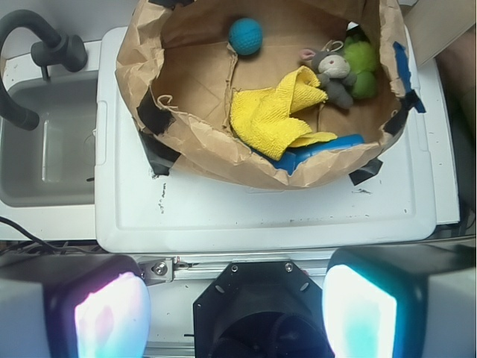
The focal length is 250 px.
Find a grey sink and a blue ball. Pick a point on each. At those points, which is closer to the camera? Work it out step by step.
Grey sink: pixel (45, 142), depth: about 38.0 cm
Blue ball: pixel (244, 35), depth: about 26.8 cm
Depths: 26.8 < 38.0
Closer: blue ball
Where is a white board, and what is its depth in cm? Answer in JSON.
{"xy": [260, 209], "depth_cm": 28.2}
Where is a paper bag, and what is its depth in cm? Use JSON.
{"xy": [197, 142], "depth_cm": 17.2}
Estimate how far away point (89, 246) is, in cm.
30.8
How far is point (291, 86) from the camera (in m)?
0.229
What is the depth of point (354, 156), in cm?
16.6
